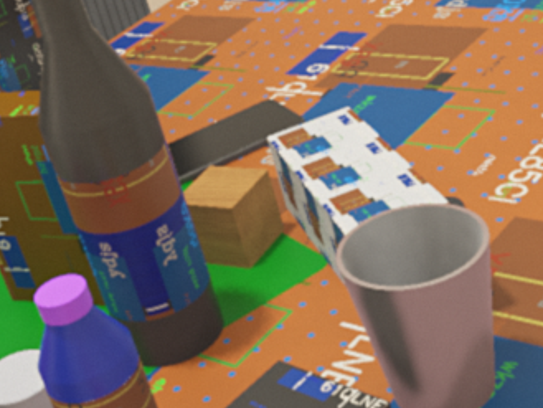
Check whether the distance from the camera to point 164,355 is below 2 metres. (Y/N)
Y
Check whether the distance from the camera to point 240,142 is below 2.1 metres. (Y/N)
Y
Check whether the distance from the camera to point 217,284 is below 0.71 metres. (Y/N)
N
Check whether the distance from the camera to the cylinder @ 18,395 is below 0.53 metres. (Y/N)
N
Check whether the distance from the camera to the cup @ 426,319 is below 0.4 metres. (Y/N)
N
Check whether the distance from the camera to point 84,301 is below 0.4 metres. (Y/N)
N
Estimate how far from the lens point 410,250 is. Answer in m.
approx. 0.730 metres
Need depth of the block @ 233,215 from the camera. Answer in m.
approx. 0.877 metres
